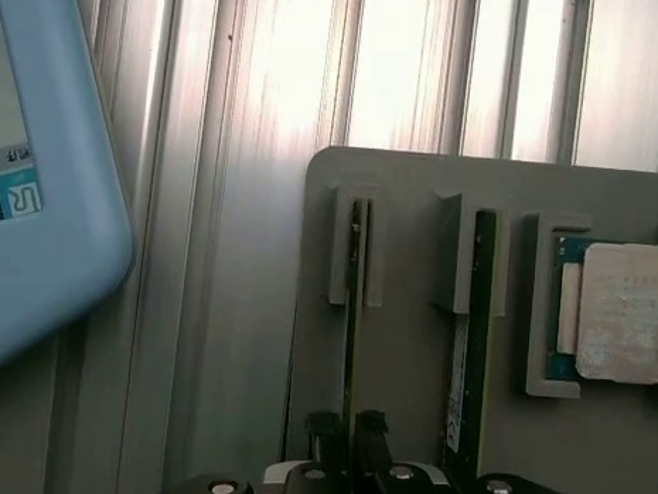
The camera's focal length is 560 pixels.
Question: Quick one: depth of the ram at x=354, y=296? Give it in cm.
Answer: About 16.3 cm.

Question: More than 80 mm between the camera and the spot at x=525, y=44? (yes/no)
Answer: Yes.

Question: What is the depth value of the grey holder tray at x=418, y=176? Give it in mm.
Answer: About 186 mm.

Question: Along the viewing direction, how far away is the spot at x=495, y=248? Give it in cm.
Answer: About 16.0 cm.

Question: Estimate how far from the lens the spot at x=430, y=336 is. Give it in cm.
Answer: About 18.6 cm.

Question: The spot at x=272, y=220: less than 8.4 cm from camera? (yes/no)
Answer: No.

